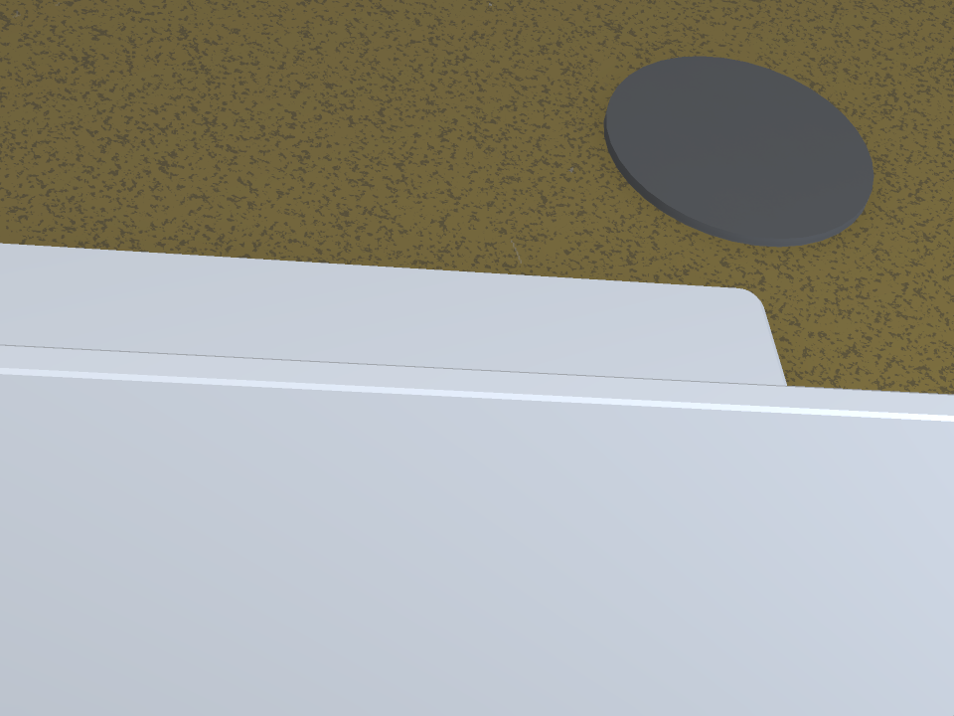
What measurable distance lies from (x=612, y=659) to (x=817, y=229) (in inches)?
12.12

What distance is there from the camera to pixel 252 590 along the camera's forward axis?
0.715m

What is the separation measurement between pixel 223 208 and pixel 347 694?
0.260 m

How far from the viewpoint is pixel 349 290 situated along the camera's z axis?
942 mm

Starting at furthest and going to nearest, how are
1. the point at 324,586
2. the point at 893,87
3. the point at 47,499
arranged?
1. the point at 893,87
2. the point at 324,586
3. the point at 47,499

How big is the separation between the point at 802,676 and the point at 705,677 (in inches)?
1.10

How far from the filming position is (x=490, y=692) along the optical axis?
77.2cm

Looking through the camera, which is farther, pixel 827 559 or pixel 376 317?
pixel 376 317

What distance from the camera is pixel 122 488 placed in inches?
26.37

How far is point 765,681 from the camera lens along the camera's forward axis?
0.783 metres

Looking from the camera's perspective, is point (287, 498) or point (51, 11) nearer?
point (287, 498)

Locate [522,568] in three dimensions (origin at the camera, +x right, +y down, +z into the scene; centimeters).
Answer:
(1.1, 5.3, 71.9)

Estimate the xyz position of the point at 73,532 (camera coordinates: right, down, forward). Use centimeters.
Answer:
(-9.7, 4.2, 68.4)

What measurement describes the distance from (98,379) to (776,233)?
43.9 centimetres

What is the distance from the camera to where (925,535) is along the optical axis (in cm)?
72.6

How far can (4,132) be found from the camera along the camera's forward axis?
980mm

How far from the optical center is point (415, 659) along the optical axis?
0.753 meters
